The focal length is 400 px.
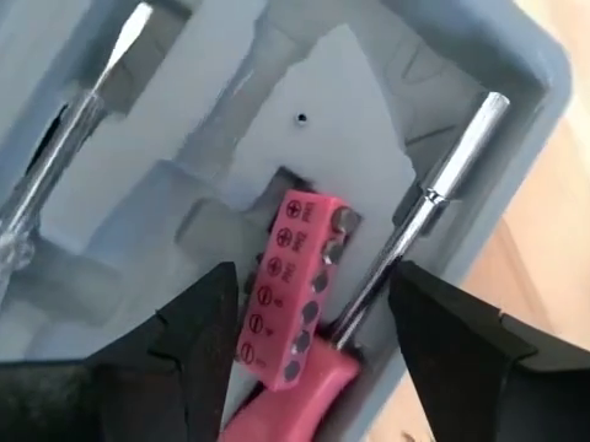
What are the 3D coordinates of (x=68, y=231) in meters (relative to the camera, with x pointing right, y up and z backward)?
(-0.060, -0.003, -0.102)

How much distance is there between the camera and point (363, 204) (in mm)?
113

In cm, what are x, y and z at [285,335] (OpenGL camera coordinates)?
(-0.2, -2.9, -10.2)

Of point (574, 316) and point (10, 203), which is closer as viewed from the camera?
point (10, 203)

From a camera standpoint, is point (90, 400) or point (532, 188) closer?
point (90, 400)

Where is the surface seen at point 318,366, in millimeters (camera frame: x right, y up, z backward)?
(6, -40, -108)

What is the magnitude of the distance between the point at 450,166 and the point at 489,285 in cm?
5.6

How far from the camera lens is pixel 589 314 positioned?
15.2 centimetres

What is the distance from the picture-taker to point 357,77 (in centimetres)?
11.1

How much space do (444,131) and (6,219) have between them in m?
0.125

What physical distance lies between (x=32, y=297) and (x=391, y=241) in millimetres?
100

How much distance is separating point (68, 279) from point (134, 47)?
0.065 meters

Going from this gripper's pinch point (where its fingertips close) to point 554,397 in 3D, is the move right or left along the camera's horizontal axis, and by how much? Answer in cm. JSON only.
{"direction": "right", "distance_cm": 2.8}

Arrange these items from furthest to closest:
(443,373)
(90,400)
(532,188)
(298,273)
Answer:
(532,188) > (298,273) > (443,373) > (90,400)

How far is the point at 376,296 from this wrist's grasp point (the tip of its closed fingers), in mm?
17

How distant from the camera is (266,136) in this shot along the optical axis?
109mm

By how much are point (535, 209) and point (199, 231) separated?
118 mm

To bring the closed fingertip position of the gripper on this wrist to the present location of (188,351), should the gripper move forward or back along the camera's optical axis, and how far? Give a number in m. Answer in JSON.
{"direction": "back", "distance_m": 0.047}

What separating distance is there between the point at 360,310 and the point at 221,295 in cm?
4.6

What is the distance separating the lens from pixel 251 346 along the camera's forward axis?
10.7 centimetres

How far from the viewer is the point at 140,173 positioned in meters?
0.106

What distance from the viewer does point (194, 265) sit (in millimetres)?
113

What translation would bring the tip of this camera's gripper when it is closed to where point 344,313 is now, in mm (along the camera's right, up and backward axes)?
(7, -8, -5)

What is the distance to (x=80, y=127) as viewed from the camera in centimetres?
10.0

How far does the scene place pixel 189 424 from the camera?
0.066 m

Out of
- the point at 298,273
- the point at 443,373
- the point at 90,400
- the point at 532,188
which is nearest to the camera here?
the point at 90,400

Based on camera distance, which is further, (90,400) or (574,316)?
(574,316)
